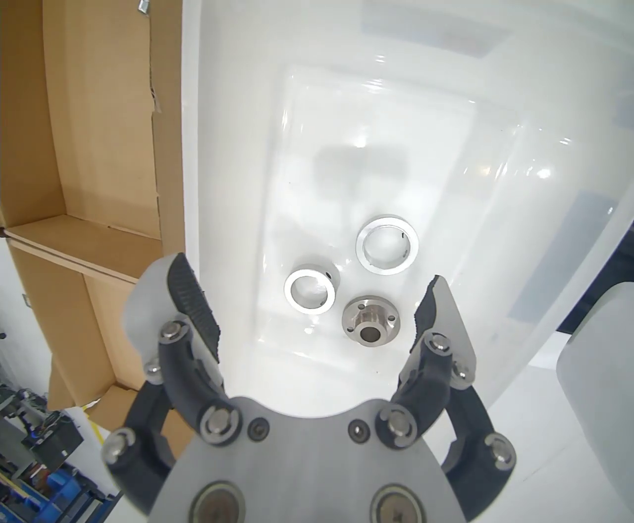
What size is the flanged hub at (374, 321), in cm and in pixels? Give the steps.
True size ≈ 5.4 cm
Endpoints: (342, 321), (399, 321)
Size in pixels = 399 - 342 = 57 px
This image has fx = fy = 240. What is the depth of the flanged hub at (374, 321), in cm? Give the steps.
Distance from the camera = focal length · true size / size in pixels = 240 · 5.4 / 57 = 22.7 cm
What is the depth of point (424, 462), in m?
0.052
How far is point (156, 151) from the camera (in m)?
0.147
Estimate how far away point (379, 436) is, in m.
0.056
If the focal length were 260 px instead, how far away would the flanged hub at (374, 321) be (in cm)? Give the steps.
Distance from the camera = focal length · true size / size in pixels = 260 · 5.4 / 57 = 24.6 cm
